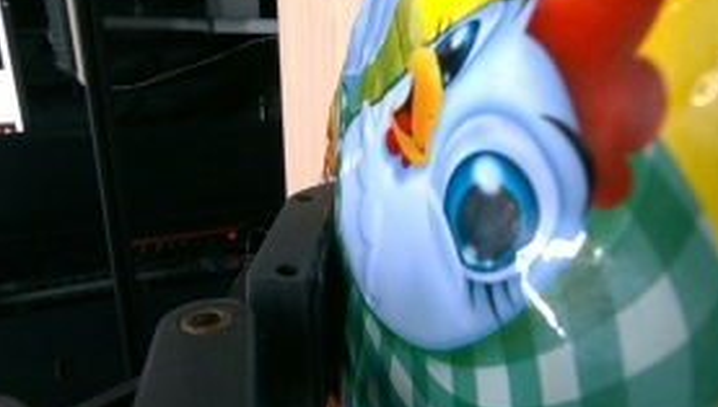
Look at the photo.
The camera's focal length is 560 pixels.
Q: How far away does the bag located at (644, 242) sit from the point where this was shot? In mm, please.
A: 48 mm.
Q: How far away does the spot at (219, 338) sit from the point where this was shot? In mm, please.
A: 79 mm.
Q: How far away does the spot at (260, 6) sit from the point where this was shot? In mm, please.
A: 1601 mm.
Q: How far away does the spot at (576, 221) sit from the point where this was shot? In mm, please.
A: 53 mm.
Q: How far away does the spot at (162, 242) sit from the point where this was shot? In mm, please.
A: 1877 mm.
